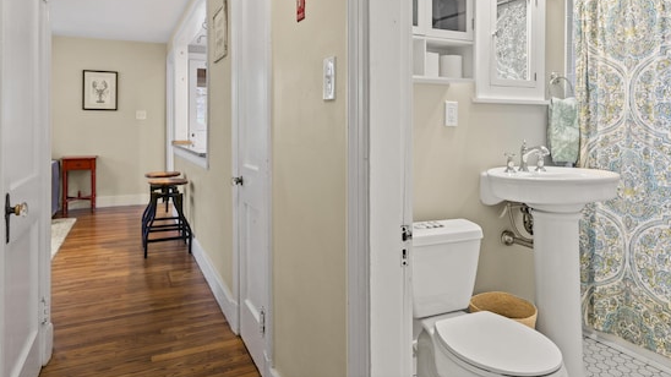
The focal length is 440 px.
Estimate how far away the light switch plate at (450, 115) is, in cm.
222.5
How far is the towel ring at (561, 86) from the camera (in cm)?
253.3
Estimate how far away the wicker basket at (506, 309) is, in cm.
212.3
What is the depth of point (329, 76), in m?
1.32
